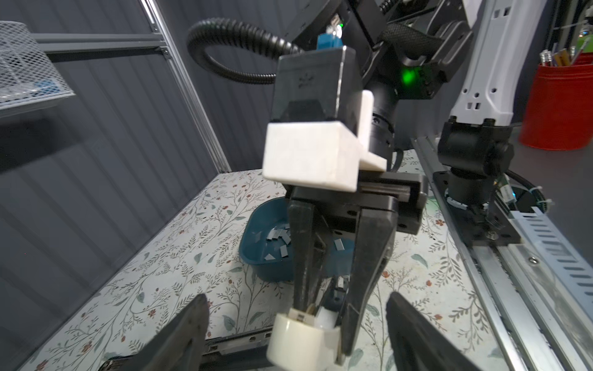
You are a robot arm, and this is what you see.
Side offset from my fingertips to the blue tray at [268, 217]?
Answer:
left by 2.3 in
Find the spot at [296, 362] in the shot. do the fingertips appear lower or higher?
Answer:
higher
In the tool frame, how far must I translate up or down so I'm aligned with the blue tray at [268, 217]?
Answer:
down by 7.1 in
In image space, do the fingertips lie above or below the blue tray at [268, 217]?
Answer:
below
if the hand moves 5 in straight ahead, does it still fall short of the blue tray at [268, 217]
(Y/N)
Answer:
Y
